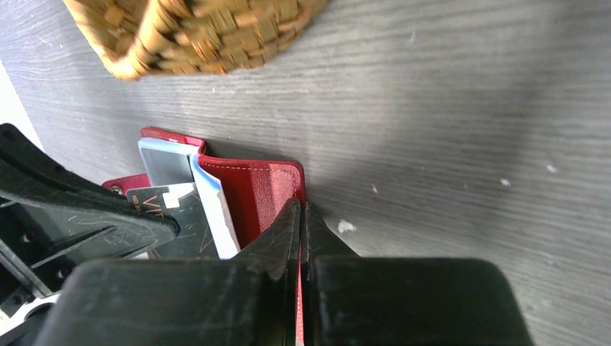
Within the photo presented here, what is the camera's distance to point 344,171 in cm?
13.0

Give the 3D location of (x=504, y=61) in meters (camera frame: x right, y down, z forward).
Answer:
(0.052, -0.030, 0.082)

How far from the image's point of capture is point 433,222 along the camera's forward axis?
4.45 inches

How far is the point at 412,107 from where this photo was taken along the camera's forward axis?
0.334 feet

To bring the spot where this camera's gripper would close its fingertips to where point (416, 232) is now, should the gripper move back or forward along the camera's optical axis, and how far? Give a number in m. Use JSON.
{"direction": "back", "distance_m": 0.030}

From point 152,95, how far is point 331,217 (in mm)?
149

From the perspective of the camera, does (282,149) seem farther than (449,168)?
Yes

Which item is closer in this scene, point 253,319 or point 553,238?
point 253,319

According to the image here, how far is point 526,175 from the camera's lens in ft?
0.291

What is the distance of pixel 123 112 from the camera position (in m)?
0.248

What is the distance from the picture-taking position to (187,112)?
0.188m

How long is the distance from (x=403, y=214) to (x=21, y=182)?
0.675 ft

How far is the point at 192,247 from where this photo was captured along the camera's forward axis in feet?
0.691

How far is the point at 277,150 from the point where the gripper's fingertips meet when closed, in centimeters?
3.0

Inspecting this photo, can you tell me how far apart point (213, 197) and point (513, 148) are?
0.135 metres

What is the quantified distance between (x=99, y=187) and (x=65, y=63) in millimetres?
168

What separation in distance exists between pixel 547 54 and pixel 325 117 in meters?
0.072

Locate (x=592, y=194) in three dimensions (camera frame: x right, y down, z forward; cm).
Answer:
(7.5, 0.6, 8.1)

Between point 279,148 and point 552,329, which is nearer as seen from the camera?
point 552,329

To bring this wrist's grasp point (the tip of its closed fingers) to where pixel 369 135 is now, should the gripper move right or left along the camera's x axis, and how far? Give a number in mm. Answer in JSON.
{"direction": "right", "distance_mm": 26}

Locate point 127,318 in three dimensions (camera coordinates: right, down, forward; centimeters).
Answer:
(-1.8, 1.4, 3.0)

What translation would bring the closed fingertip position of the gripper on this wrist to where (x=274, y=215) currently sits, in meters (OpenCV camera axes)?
(-0.014, 0.005, 0.014)

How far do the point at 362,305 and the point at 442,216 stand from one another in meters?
0.089

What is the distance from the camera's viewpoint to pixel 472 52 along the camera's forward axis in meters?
0.085

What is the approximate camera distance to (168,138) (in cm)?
20.7

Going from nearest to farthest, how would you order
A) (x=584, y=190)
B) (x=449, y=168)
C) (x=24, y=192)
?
(x=584, y=190), (x=449, y=168), (x=24, y=192)

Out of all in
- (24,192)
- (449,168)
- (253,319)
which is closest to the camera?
(253,319)
